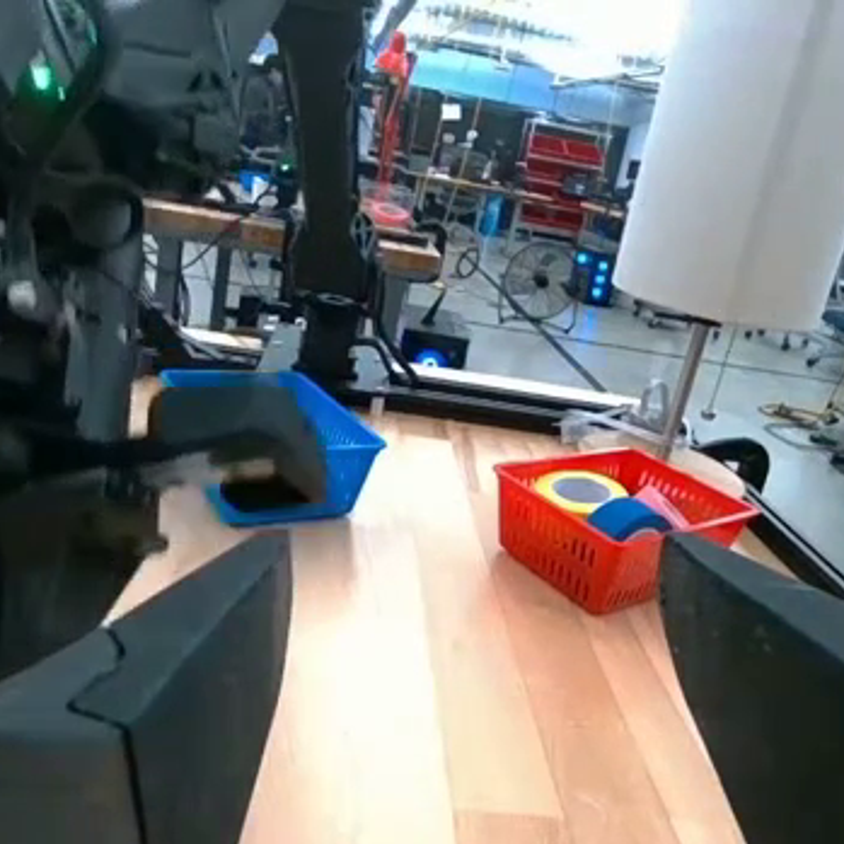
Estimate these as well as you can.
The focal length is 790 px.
If horizontal pixel positions are counted from the image's right edge, is the blue roll seen at (625, 518)'s value smaller or larger than the gripper's? smaller
Which side of the gripper, right or left, faces away from the blue roll seen at (625, 518) in the camera image? left
